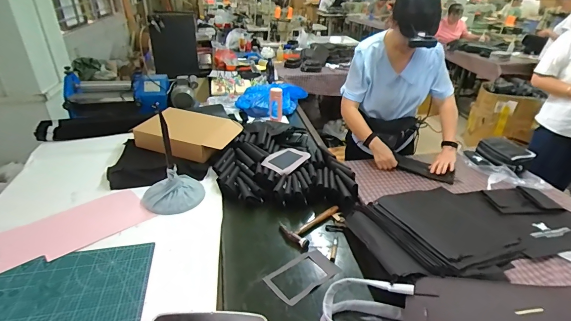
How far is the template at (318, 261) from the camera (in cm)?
97.1
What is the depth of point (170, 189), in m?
1.159
